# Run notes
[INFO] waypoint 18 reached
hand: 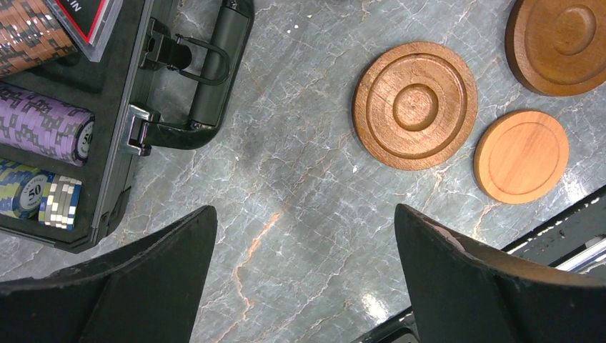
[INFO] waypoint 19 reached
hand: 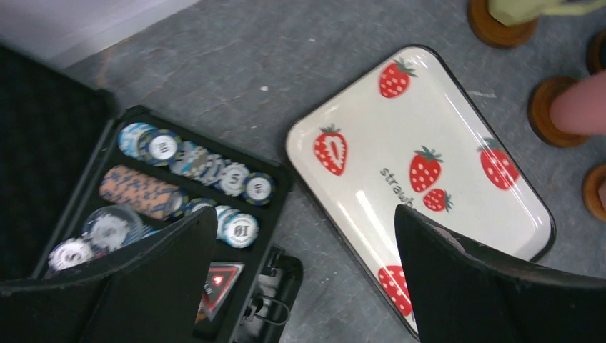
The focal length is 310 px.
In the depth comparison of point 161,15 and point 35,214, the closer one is point 35,214.
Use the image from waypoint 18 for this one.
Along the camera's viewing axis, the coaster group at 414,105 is 27.1 cm out.
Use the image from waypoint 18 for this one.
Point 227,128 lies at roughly 26.9 cm from the camera.
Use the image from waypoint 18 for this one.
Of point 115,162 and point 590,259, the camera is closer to point 115,162.
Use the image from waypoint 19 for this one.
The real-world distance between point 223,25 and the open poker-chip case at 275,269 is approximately 32.8 cm.
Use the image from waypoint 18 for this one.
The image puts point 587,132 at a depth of 29.3 cm.
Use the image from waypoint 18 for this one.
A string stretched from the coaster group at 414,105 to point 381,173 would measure 6.7 cm.
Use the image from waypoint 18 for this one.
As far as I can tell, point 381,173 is 28.8 cm from the camera.
